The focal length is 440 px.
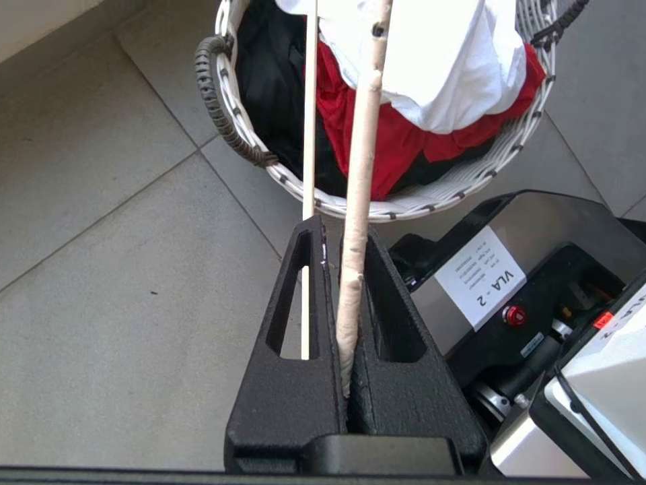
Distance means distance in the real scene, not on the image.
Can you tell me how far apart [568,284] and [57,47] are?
805 millimetres

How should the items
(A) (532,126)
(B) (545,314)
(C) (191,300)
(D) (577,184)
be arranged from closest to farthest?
(A) (532,126) → (B) (545,314) → (C) (191,300) → (D) (577,184)

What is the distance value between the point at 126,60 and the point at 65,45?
0.088 meters

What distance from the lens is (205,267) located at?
28.76 inches

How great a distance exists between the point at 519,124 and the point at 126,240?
0.585 metres

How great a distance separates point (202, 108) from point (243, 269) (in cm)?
28.0

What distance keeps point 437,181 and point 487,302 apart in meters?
0.173

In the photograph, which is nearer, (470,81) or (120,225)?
(470,81)

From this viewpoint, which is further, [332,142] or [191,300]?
[191,300]

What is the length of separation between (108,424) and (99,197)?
1.221ft

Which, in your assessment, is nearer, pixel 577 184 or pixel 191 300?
pixel 191 300

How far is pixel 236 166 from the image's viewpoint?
74.2cm

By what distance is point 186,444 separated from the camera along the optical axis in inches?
28.58

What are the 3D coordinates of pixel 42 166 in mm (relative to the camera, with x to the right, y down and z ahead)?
(-441, -120, 658)

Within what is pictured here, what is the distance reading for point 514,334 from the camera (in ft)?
1.937

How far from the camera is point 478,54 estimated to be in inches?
15.55

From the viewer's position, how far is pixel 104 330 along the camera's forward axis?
0.688 metres

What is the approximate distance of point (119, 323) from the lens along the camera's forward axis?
0.694 meters

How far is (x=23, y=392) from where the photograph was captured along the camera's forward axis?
65.5 centimetres

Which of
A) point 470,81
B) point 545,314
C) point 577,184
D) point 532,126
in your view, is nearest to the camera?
point 470,81

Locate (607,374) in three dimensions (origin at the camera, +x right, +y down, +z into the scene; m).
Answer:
(0.211, 0.099, 0.339)

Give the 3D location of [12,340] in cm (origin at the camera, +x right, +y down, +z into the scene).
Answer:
(-48.8, 15.4, 65.0)

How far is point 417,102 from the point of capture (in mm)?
373
